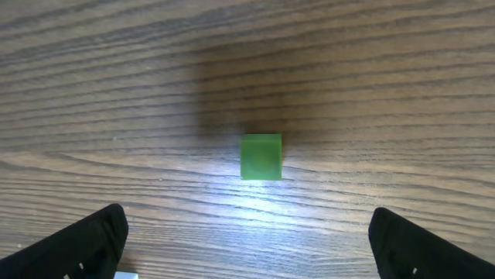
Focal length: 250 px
How far forward until the jaws are level with the small green plastic cube? Roughly is fine. Answer in a sentence.
Along the tool axis, the small green plastic cube sits beyond the tool tip by 6 cm.

